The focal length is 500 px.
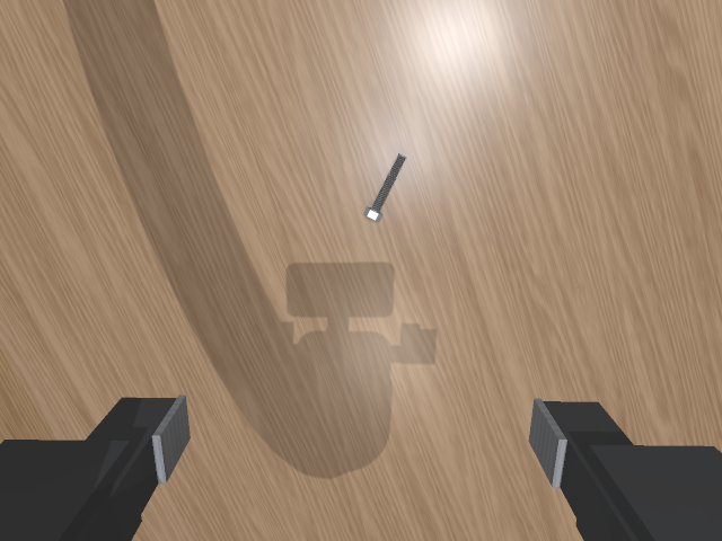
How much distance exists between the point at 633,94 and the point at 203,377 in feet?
1.362

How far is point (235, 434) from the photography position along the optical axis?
0.460 meters

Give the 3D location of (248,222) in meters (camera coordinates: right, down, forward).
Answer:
(-0.092, -0.039, 0.408)

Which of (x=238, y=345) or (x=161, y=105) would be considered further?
(x=238, y=345)

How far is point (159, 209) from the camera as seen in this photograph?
412mm

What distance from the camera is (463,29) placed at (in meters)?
0.357

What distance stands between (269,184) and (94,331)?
0.213 m

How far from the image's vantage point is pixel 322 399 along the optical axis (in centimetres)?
44.2

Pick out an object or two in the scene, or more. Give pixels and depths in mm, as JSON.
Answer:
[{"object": "bolt", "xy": [385, 191], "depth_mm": 382}]

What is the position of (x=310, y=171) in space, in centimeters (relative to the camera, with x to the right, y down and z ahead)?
(-4.0, -7.8, 39.3)

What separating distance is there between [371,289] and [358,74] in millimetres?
167

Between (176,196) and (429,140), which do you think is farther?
(176,196)

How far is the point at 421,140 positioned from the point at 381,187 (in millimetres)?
47

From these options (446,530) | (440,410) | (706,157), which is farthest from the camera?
(446,530)

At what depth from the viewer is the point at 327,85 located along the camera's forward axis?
37.5 centimetres

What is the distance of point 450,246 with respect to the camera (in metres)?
0.397

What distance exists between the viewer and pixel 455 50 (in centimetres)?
36.1

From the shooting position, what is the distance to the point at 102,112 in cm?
39.6
